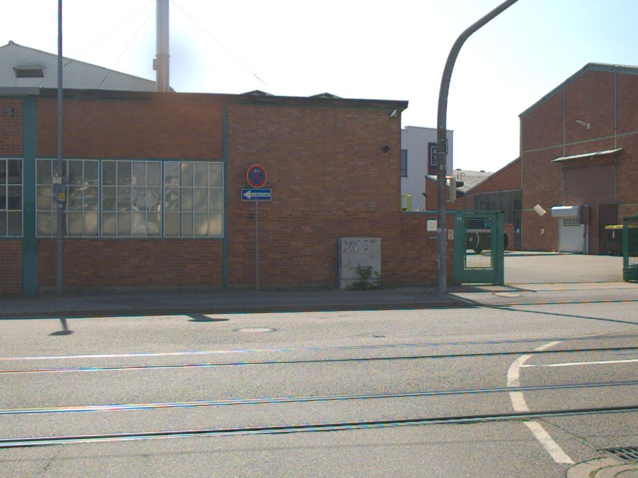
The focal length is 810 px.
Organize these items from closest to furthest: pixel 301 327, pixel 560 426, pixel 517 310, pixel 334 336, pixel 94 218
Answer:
pixel 560 426 < pixel 334 336 < pixel 301 327 < pixel 517 310 < pixel 94 218

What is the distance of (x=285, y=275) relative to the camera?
22.4 m

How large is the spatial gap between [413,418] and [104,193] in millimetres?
16233

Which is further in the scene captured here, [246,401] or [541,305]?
[541,305]

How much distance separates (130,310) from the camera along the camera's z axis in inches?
708

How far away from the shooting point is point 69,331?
45.7ft

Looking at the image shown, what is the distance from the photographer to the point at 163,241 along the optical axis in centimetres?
2176

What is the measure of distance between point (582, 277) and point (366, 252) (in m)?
8.31

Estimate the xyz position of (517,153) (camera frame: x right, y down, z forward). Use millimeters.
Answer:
(11142, -4587, 45329)

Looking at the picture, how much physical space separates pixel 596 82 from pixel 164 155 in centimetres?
2501

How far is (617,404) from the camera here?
23.6 feet

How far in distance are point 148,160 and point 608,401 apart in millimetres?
16328

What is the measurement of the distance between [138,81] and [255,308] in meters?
21.2

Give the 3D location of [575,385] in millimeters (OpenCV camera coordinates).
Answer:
(2554, 1388, 8078)

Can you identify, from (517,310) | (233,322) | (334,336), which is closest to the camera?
(334,336)

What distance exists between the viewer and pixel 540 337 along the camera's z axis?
38.3ft

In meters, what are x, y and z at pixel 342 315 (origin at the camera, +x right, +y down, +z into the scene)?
(0.49, 1.54, 17.13)

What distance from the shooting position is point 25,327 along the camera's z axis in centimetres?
1513

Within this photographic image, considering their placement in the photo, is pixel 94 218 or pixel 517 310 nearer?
pixel 517 310

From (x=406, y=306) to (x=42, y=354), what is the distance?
1037cm

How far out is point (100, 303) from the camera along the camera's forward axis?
19.3 metres

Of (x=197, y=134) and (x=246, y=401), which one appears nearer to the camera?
(x=246, y=401)

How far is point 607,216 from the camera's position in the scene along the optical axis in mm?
38164
